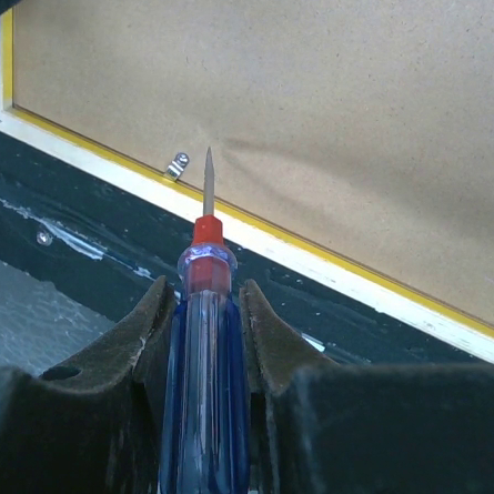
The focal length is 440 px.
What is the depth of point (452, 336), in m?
0.23
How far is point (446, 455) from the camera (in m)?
0.03
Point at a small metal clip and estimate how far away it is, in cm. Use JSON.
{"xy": [179, 163], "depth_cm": 24.0}
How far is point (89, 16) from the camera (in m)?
0.22
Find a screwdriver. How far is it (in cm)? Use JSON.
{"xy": [205, 415], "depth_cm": 9.6}
